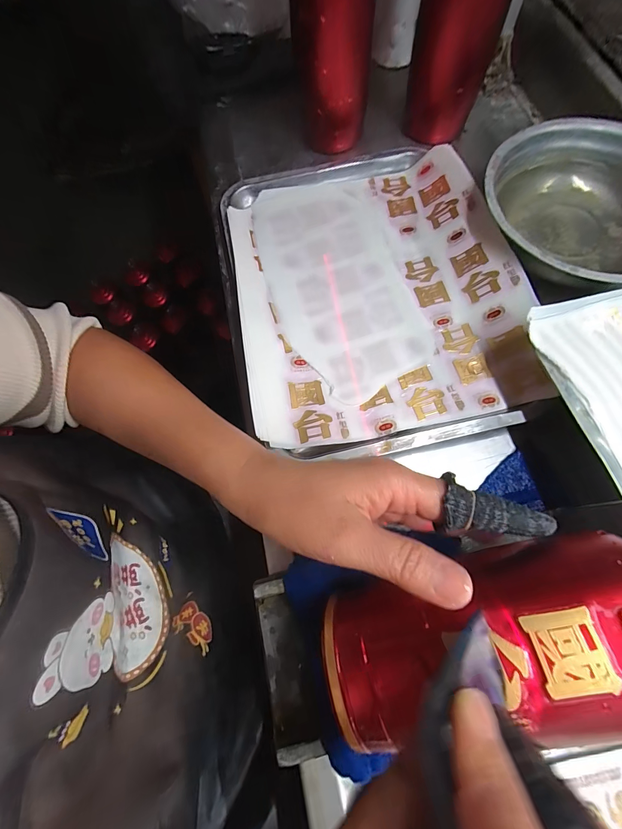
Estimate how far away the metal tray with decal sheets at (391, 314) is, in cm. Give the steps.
Edge pixels: (244, 357), (537, 298)
True span: about 29.8 cm
Apparent span = sqrt((537 - 244)^2 + (357 - 298)^2) = 299 px
Focal length: about 340 px
Distance from the camera = focal length * true span / apparent span = 340 * 29.8 / 299 = 33.9 cm
